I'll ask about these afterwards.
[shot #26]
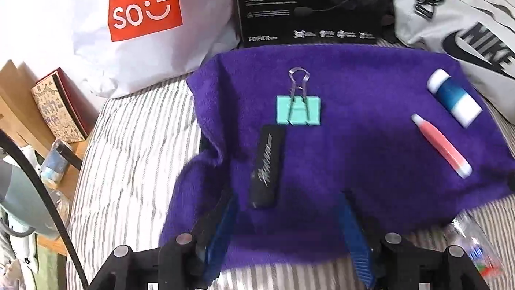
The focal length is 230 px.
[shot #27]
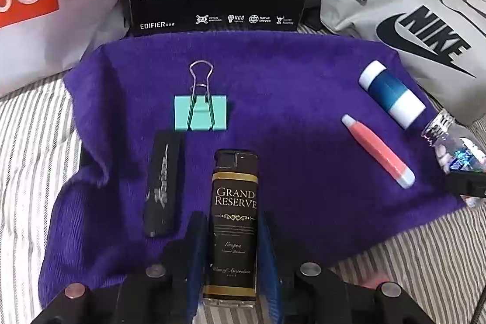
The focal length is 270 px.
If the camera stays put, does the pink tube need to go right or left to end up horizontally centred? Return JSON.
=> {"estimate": "left"}
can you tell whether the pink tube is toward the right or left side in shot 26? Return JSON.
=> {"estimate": "right"}
